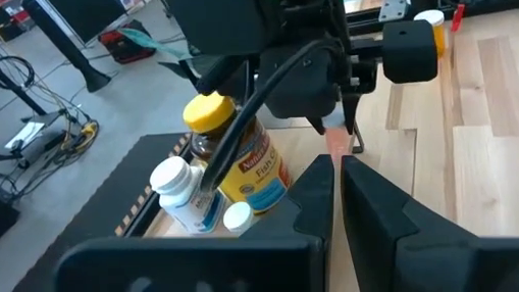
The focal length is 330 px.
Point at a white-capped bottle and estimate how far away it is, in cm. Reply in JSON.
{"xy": [194, 205], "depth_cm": 34.5}
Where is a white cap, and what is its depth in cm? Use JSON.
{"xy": [237, 220], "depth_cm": 29.2}
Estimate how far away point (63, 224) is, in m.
2.007
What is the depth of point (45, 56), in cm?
409.3
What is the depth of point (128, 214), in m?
1.848
